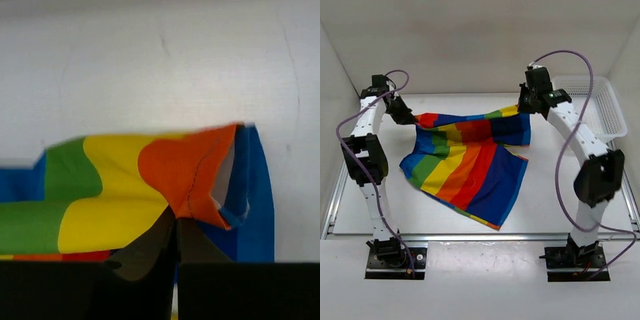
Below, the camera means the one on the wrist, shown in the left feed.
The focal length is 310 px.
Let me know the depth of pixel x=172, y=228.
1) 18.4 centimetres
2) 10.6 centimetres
2
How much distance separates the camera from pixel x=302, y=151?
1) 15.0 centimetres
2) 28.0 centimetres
2
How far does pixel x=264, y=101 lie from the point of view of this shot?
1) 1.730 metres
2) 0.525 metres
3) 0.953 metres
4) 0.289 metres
4
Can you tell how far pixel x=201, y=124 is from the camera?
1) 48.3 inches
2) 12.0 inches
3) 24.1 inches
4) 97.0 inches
2
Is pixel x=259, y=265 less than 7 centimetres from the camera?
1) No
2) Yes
2
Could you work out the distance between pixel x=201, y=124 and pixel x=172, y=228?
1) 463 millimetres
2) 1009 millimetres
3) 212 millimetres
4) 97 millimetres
3
